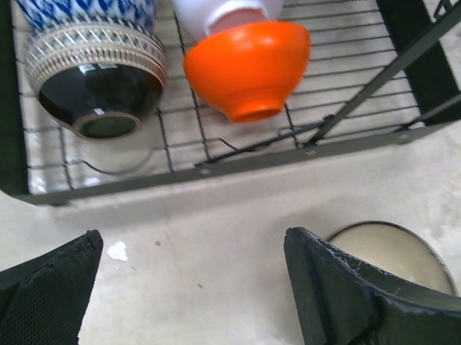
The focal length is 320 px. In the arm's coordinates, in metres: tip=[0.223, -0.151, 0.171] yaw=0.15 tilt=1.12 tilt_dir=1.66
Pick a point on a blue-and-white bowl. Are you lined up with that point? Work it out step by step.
Blue-and-white bowl: pixel (58, 14)
Where the gripper would land, going straight down: (187, 253)
Gap right in the image ≈ -0.101 m
Gap up in the image ≈ 0.163 m
Image right, in the arm's axes = (cos(yaw), sin(yaw)) = (cos(0.15), sin(0.15)) = (0.989, 0.149)
Image up, in the arm's axes = (-sin(yaw), cos(yaw)) = (-0.149, 0.989)
Move = gap right × image right + gap up × image up = -0.101 × (0.989, 0.149) + 0.163 × (-0.149, 0.989) = (-0.124, 0.146) m
Target = tip + move = (0.223, -0.151) + (-0.124, 0.146) = (0.099, -0.005) m
Length of the move = √((-0.124)² + 0.146²) = 0.192 m
Lined up (within 0.02 m)? 0.192 ≥ 0.02, so no
